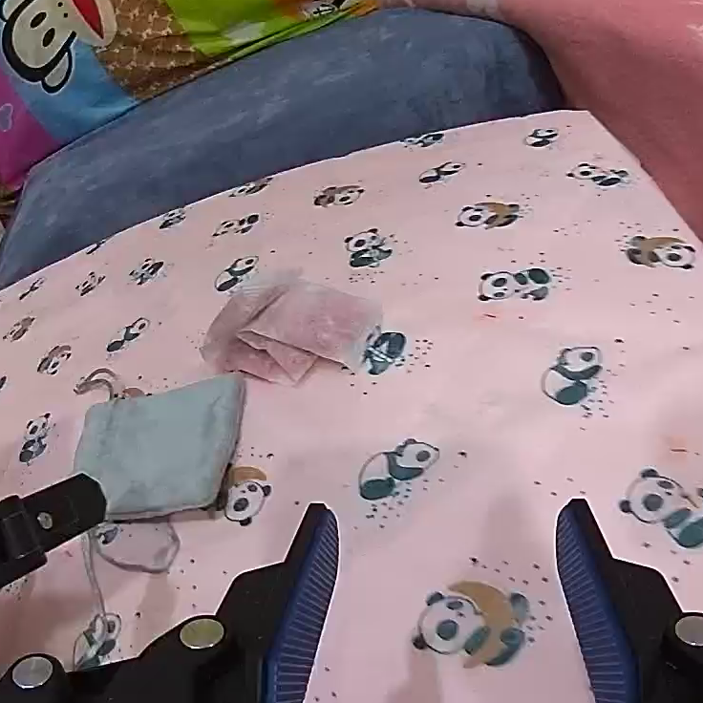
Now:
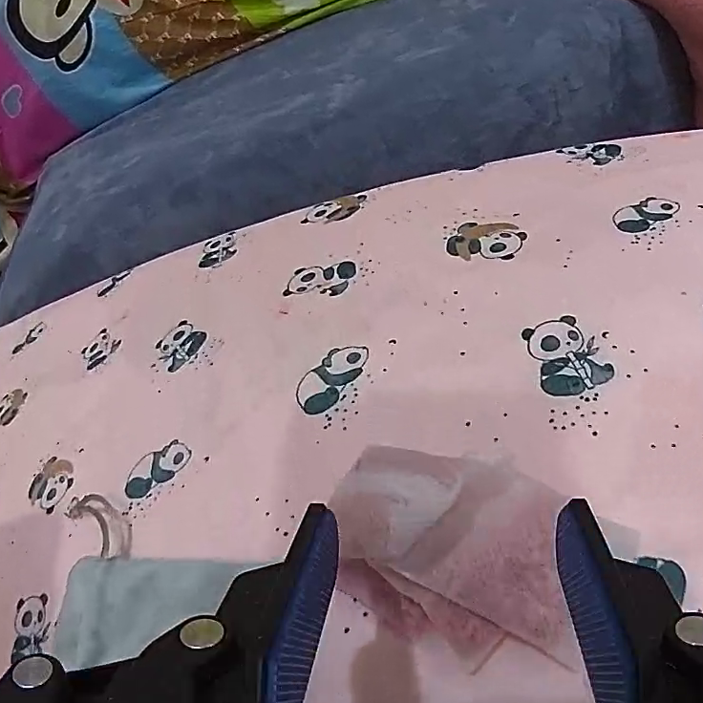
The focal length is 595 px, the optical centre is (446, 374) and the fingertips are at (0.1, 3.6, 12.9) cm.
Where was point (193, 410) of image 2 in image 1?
[154, 301]
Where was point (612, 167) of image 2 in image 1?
[434, 148]
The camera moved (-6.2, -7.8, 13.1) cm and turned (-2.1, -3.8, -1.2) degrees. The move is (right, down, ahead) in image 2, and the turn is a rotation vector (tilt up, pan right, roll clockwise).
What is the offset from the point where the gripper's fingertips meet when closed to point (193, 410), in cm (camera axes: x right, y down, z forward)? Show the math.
Match in image 1: (154, 301)
Lens distortion: too large to triangulate
Depth ≈ 22.8 cm
Right of the camera ≈ -10.4 cm
Down from the camera ≈ 1.5 cm
From the fingertips = (right, down, depth) - fingertips = (-10.4, 1.5, 22.8) - (0.1, 3.6, 12.9) = (-10.5, -2.1, 9.9) cm
Is that point where the fingertips would close? no
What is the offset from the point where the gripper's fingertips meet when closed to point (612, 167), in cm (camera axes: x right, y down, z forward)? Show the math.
Match in image 1: (434, 148)
Lens distortion: too large to triangulate
Depth ≈ 27.4 cm
Right of the camera ≈ 8.3 cm
Down from the camera ≈ -10.3 cm
From the fingertips = (right, down, depth) - fingertips = (8.3, -10.3, 27.4) - (0.1, 3.6, 12.9) = (8.2, -13.9, 14.5) cm
Is that point where the fingertips would close? no
